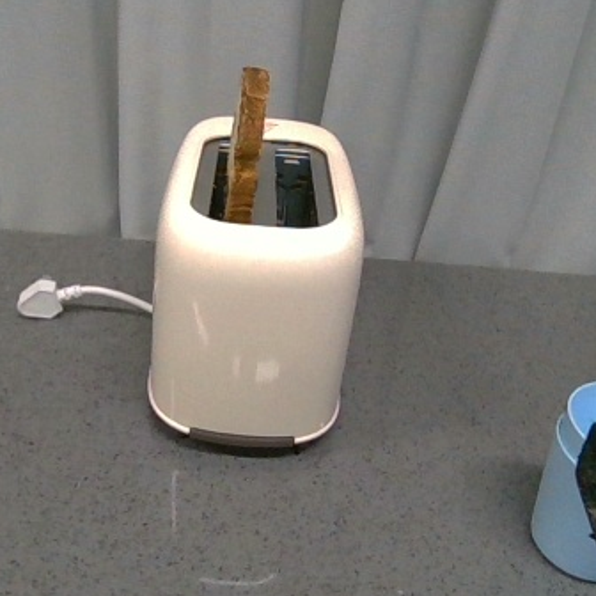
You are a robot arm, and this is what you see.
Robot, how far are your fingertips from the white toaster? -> approximately 31.4 centimetres
